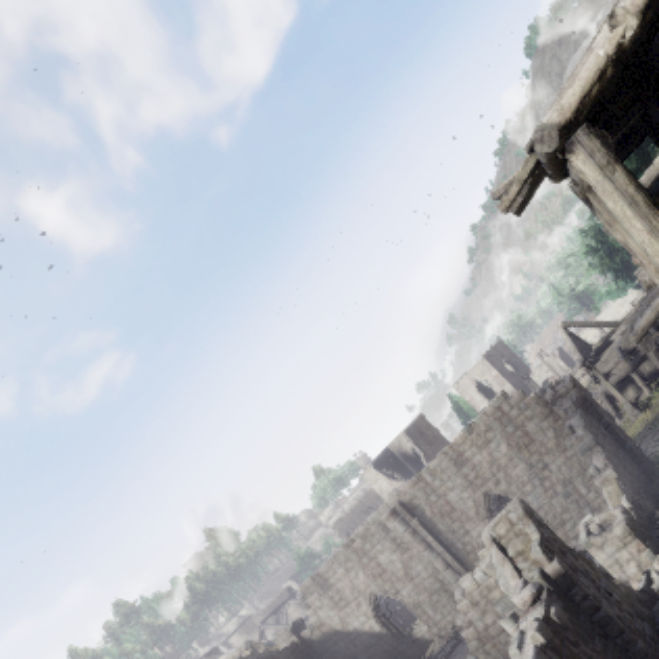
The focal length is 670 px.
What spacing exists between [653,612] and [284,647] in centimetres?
2383

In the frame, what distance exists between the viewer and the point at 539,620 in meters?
10.6

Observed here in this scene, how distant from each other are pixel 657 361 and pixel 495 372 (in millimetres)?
55653

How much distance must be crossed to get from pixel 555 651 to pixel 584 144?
8.16 metres

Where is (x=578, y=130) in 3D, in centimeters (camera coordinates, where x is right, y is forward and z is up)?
(290, 783, 221)

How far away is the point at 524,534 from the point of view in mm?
13776

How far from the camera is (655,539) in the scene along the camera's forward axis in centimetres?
1905

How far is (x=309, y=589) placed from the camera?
33.0m

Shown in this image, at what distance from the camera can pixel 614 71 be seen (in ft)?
25.3

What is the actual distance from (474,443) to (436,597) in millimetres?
8309

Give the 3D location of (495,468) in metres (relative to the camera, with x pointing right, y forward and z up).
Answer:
(7.45, 28.46, -6.21)

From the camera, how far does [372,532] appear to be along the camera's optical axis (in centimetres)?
3121

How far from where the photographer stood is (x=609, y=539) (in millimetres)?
17318

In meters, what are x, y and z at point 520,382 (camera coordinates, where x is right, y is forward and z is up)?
(22.91, 77.10, -6.45)

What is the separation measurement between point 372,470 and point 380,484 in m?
1.61

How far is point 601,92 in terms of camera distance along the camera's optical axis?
780 centimetres

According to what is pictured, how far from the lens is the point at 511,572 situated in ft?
44.3
